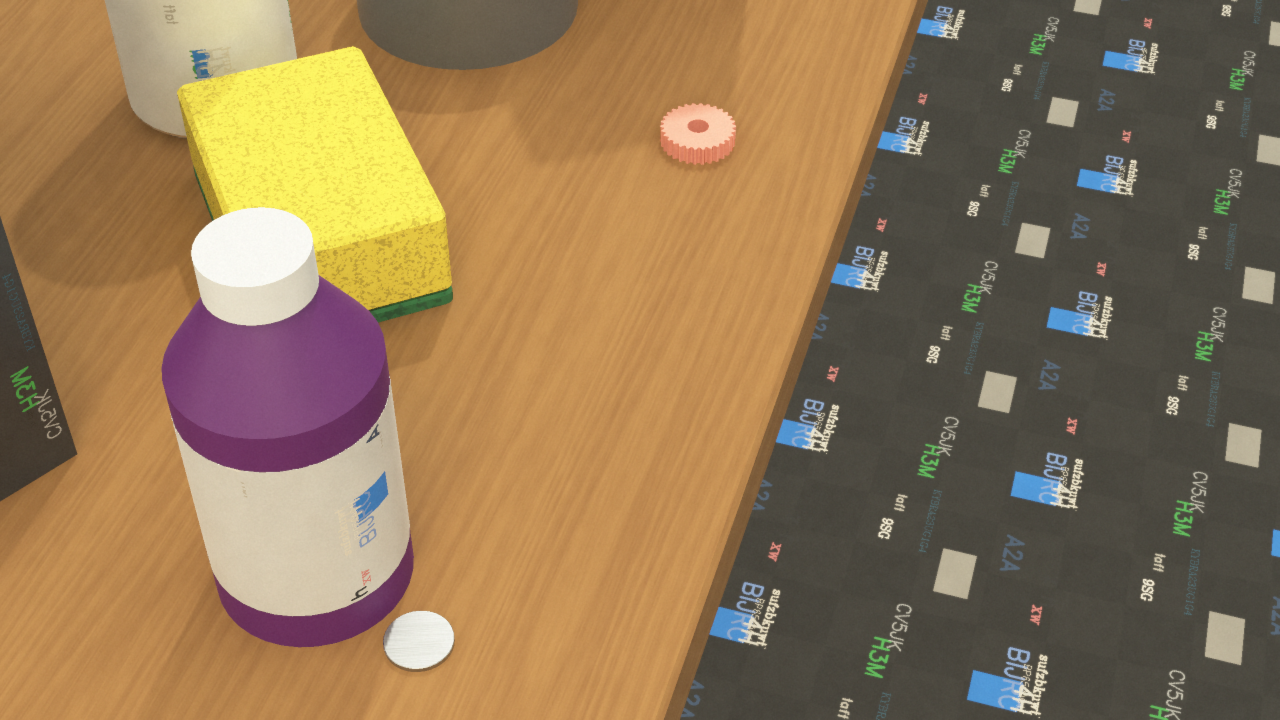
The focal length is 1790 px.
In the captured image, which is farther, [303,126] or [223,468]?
[303,126]

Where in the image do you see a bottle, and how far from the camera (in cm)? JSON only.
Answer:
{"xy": [288, 437], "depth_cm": 45.7}

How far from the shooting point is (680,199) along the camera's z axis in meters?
0.662

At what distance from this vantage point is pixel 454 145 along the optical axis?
68.3 centimetres

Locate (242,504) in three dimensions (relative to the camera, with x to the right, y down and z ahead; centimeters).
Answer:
(-10.5, 3.8, 47.6)

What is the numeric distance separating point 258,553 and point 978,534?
3.284ft

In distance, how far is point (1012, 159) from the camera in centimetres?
174.8

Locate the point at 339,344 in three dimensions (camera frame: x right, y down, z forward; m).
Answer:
(-0.077, -0.004, 0.462)

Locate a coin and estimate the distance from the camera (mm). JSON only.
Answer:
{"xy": [418, 641], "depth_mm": 518}

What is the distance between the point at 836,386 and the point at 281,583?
1.066m

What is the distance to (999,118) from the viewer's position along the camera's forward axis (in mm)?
1794

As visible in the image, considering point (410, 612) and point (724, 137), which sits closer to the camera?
point (410, 612)

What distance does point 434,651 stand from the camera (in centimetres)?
51.6

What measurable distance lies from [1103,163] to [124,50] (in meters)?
1.259

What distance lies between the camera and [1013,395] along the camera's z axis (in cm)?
152.3

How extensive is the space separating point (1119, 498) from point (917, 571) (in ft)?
0.611

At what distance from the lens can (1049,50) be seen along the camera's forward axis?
187.6 cm

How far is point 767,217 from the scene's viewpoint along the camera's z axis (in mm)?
655
